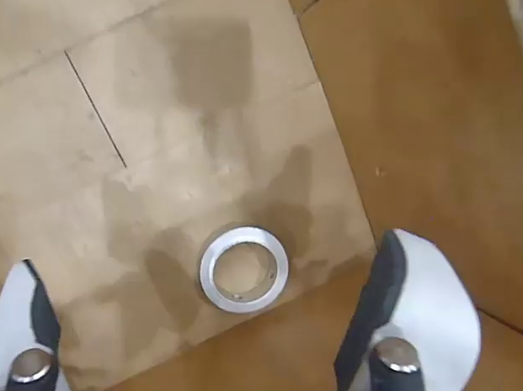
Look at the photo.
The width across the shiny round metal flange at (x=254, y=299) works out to 2 inches.
